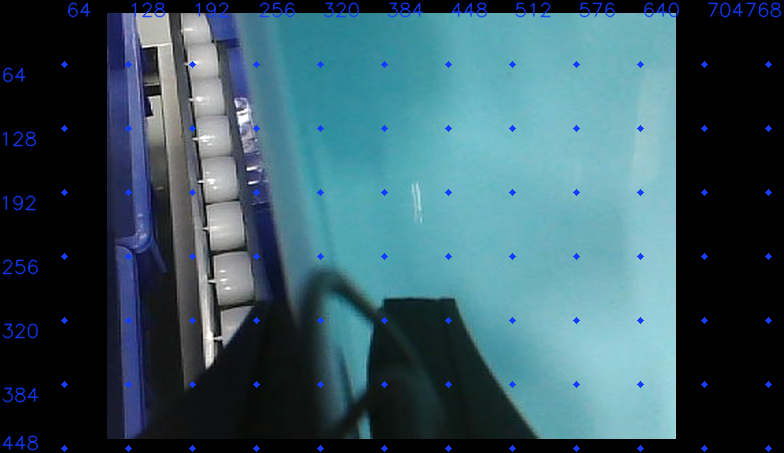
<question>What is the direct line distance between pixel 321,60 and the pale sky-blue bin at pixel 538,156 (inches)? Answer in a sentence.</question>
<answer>Measured in 3D, the distance from pixel 321,60 to the pale sky-blue bin at pixel 538,156 is 3.2 inches.</answer>
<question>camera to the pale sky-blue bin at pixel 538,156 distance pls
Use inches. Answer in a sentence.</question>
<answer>The pale sky-blue bin at pixel 538,156 appears at a camera distance of 8.5 inches.</answer>
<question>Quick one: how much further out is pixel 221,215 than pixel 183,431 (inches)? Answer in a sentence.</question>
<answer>Compared with pixel 183,431, pixel 221,215 is farther from the lens by 14.1 inches.</answer>
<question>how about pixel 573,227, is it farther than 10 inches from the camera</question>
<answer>nope</answer>
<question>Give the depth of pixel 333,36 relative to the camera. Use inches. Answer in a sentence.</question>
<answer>In this image, the depth of pixel 333,36 is roughly 9.1 inches.</answer>
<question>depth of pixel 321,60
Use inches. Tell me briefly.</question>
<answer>The depth of pixel 321,60 is 9.1 inches.</answer>
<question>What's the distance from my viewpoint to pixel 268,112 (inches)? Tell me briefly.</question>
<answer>Pixel 268,112 appears at a camera distance of 4.9 inches.</answer>
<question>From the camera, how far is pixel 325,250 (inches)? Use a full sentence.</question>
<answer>The distance between the camera and pixel 325,250 comes out to 8.8 inches.</answer>
